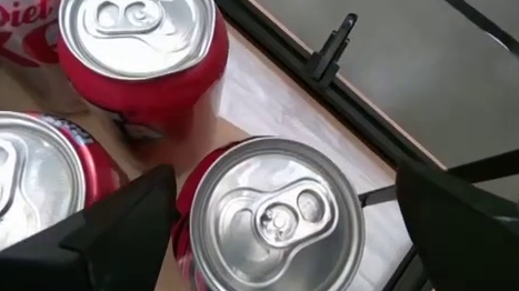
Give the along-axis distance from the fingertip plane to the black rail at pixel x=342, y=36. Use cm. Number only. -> 22.0
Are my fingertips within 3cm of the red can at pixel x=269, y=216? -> yes
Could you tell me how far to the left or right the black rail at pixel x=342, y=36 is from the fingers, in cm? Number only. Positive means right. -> +7.0
